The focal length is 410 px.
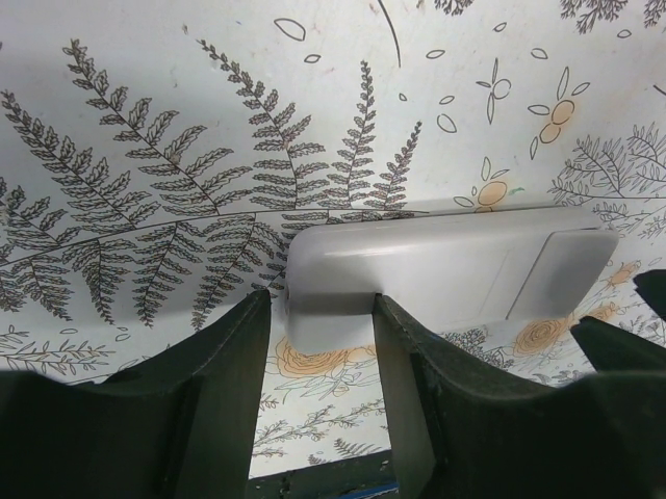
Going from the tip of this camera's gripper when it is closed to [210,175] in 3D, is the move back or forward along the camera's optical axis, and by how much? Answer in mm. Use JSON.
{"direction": "back", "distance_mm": 30}

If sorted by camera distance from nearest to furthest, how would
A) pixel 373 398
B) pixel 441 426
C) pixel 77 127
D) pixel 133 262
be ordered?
pixel 441 426
pixel 77 127
pixel 133 262
pixel 373 398

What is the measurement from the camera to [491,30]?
0.391 feet

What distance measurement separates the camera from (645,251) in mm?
225

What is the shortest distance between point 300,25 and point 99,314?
0.362ft

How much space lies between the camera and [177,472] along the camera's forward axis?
64 millimetres

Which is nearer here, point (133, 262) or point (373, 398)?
point (133, 262)

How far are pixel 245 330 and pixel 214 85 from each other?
64mm

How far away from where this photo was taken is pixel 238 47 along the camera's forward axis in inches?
3.99

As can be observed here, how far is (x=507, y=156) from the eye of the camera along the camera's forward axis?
15.0 centimetres

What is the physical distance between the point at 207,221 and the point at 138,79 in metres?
0.045

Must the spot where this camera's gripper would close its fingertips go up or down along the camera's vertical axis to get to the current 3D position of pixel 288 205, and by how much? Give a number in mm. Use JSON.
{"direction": "up", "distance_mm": 34}

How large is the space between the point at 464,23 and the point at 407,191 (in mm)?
54

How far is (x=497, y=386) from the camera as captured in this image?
0.221 ft

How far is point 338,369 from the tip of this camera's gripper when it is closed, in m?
0.065

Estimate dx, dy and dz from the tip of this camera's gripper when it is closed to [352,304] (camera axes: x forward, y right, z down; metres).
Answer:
(-0.002, 0.011, 0.000)

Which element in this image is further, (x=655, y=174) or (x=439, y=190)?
(x=655, y=174)

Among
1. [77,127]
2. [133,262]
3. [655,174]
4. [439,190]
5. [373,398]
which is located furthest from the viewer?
[373,398]

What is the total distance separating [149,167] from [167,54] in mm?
30

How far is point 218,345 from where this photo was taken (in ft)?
0.303

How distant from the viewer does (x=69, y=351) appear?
5.59 inches

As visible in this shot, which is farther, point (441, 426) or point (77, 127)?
point (77, 127)

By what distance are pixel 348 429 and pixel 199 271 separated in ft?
0.500

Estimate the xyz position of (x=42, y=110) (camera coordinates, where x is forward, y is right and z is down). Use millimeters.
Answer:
(96, -67, -34)

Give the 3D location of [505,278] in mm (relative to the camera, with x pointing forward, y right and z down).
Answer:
(165, 73, 10)

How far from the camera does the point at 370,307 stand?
0.495 ft

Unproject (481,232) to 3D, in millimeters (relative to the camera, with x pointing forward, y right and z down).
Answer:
(148, 57, -8)
